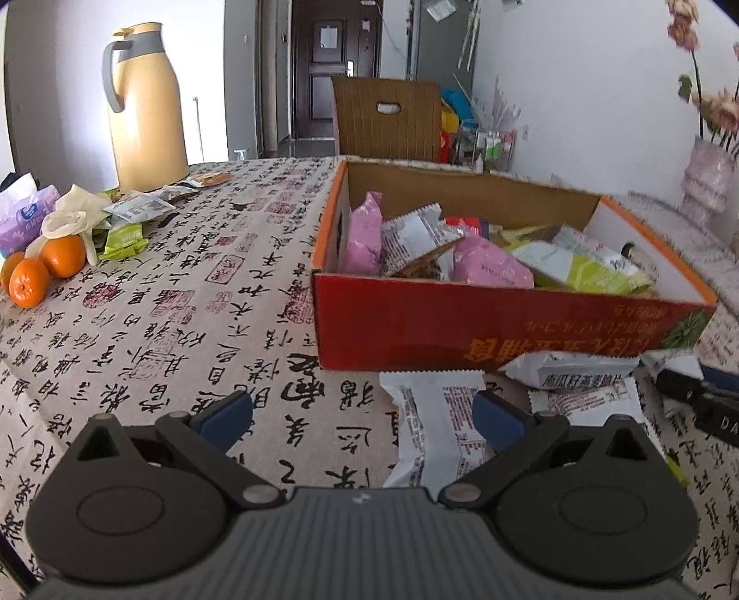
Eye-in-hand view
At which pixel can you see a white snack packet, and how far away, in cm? (434,429), 15.4cm
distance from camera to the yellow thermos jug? Approx. 40.0cm
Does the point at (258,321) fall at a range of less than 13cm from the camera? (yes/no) No
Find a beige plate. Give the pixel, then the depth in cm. Beige plate not visible
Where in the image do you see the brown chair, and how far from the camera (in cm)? (388,120), 102.3cm
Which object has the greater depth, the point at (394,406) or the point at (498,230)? The point at (498,230)
